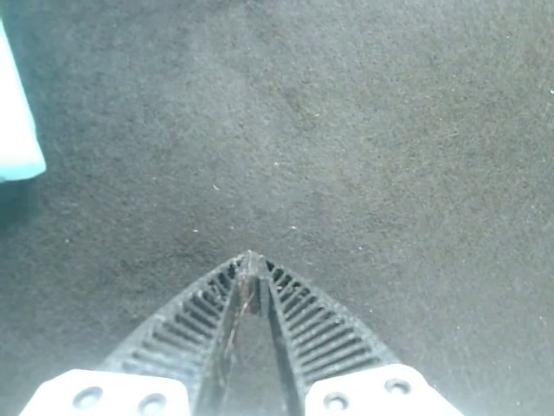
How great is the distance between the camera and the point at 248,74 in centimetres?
15.8

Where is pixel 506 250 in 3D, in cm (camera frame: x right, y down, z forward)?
(9.1, 1.7, 16.3)

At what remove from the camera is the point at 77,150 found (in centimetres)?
14.1

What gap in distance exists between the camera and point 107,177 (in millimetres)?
141

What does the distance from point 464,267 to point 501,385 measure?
0.153 feet

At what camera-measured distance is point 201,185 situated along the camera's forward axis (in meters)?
0.15

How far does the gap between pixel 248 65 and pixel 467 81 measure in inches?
3.86

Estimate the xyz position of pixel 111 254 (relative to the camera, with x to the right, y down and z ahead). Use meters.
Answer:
(-0.061, 0.016, 0.136)

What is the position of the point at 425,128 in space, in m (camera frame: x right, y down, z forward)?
(0.059, -0.034, 0.167)

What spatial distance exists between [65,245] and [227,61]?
9.1cm

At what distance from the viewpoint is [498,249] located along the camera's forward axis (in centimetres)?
16.2

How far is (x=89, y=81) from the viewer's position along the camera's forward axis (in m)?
0.15

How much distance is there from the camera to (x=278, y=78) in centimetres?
16.0

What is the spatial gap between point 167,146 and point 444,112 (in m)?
0.12

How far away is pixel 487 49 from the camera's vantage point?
0.18 meters

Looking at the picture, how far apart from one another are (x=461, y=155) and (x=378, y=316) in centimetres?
7.8

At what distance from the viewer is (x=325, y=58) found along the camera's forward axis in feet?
0.54

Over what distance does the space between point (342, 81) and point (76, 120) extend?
0.343ft
